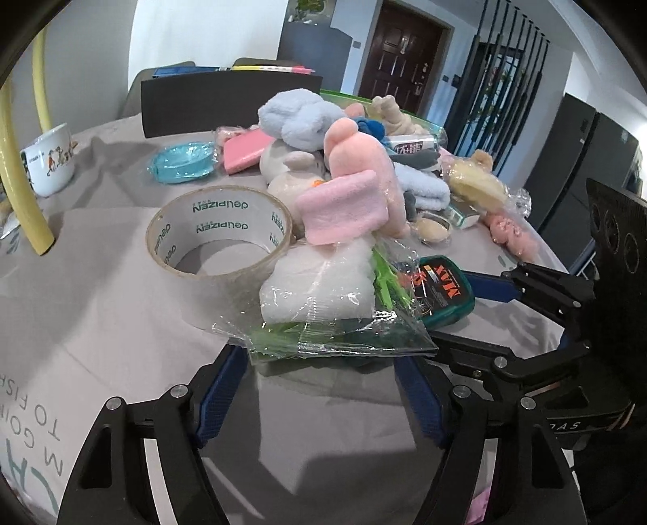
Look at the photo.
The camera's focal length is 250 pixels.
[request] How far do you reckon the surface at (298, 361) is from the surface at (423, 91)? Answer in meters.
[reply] 3.83 metres.
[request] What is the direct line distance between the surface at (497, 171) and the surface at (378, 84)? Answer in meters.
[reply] 1.83 metres.
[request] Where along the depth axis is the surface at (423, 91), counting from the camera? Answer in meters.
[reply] 2.53 metres.
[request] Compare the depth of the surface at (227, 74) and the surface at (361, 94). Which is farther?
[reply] The surface at (361, 94).
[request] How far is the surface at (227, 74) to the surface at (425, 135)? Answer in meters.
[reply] 0.33 metres.
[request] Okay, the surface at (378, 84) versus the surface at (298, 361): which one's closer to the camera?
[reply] The surface at (298, 361).
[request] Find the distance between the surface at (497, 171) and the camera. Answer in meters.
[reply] 2.06 metres.
